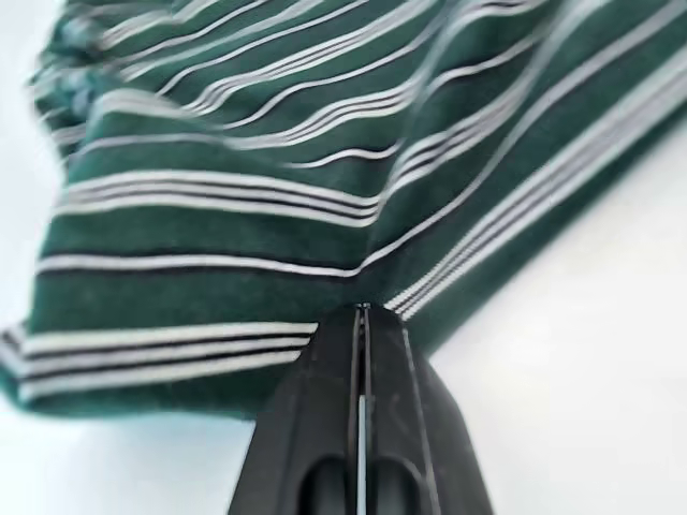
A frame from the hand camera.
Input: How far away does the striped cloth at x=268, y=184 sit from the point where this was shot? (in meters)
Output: 0.102 meters
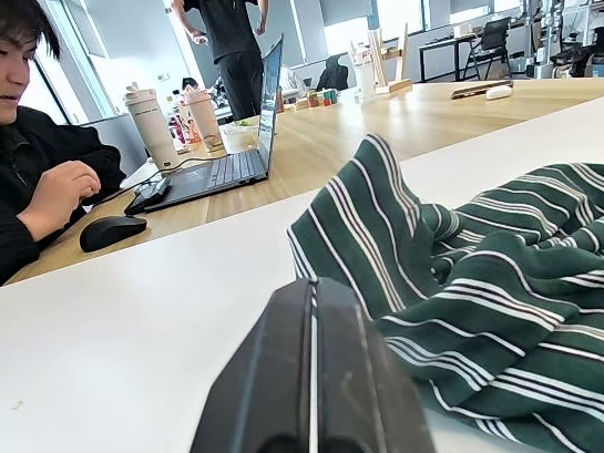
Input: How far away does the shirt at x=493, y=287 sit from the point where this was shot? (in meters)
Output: 0.140 meters
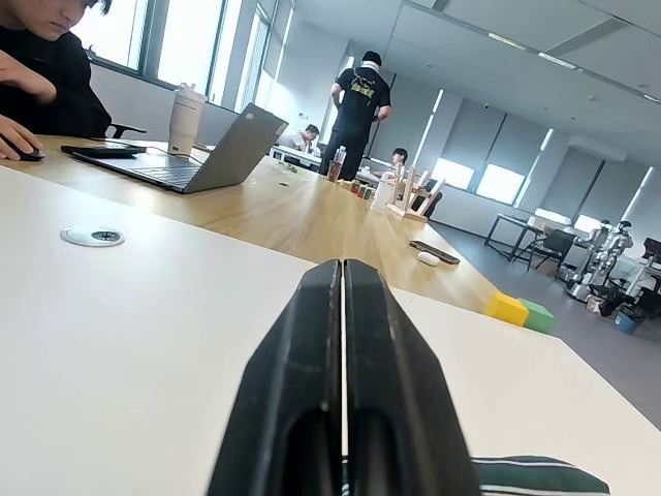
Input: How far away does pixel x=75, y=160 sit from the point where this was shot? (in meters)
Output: 0.648 meters
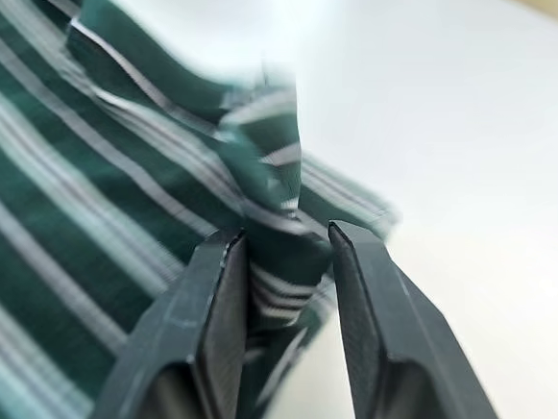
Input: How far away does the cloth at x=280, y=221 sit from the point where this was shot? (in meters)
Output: 0.073 meters
